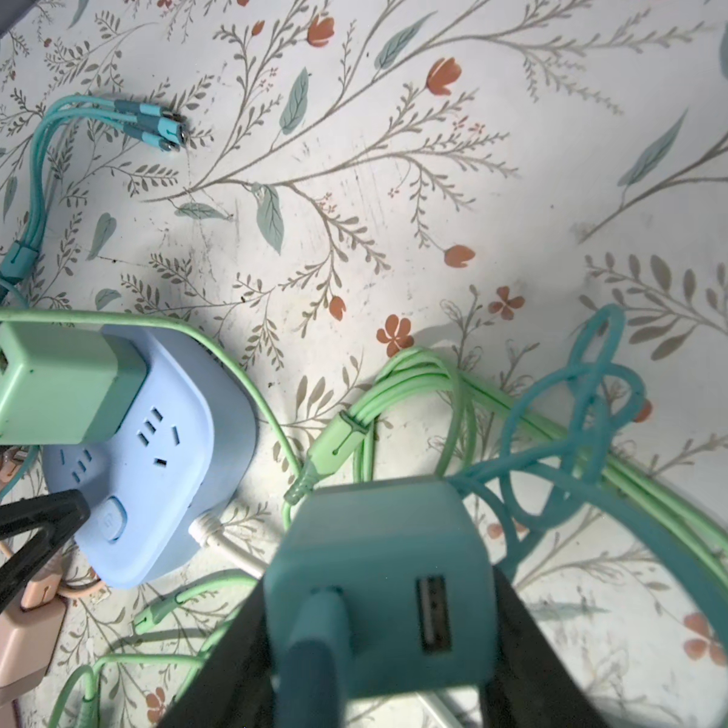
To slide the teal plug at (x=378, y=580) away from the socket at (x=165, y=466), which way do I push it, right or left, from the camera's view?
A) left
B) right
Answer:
B) right
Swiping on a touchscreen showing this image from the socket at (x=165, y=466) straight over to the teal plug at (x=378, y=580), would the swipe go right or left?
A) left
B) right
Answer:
B) right
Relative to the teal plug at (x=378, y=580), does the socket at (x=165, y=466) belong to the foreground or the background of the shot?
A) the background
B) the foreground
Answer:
A) the background
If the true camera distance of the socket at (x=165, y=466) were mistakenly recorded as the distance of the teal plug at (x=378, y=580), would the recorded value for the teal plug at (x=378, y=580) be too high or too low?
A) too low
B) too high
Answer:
B) too high
